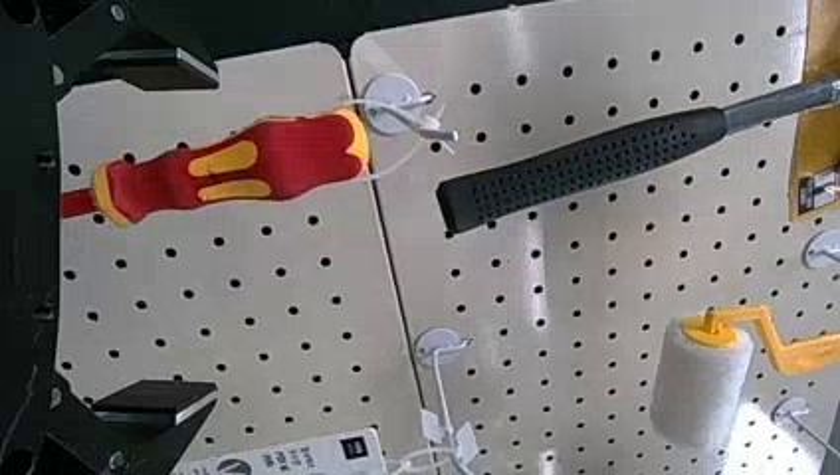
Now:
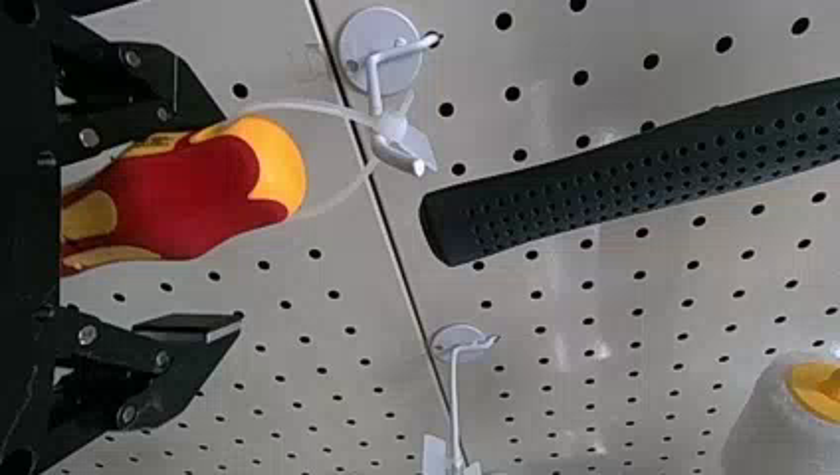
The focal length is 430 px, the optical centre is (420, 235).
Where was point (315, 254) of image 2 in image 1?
[326, 262]
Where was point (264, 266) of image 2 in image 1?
[281, 273]
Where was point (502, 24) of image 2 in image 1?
[474, 90]
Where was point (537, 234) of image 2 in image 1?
[514, 206]
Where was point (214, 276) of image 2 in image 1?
[235, 283]
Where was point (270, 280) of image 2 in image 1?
[284, 286]
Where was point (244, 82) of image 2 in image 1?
hidden
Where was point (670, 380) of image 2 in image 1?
[608, 378]
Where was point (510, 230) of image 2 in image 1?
[497, 202]
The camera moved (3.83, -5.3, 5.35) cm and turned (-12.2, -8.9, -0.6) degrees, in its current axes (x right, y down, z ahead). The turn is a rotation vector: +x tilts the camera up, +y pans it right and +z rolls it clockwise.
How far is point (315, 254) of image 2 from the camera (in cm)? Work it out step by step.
Same point in image 1: (326, 262)
Lens distortion: small
Corrected for the turn = (326, 262) rotated by (12.2, 8.9, 0.6) degrees = (394, 170)
Parallax in y = 170 - 254 = -84 px
Pixels from centre = 170 - 235 = -65 px
Depth = (focal length · move down - pixels from centre · move ahead) / parallax = (430 · (-5.3) - (-65) · 5.35) / (-84) = (-2279 - (-347.75)) / (-84) = -1931.25 / (-84) = 23.0 cm
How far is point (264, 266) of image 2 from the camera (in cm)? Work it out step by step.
Same point in image 1: (281, 273)
Lens distortion: small
Corrected for the turn = (281, 273) rotated by (12.2, 8.9, 0.6) degrees = (352, 180)
Parallax in x = 352 - 264 = 88 px
Pixels from centre = 352 - 420 = -68 px
Depth = (focal length · move right - pixels from centre · move ahead) / parallax = (430 · 3.83 - (-68) · 5.35) / 88 = (1646.9 - (-363.8)) / 88 = 2010.7 / 88 = 22.8 cm
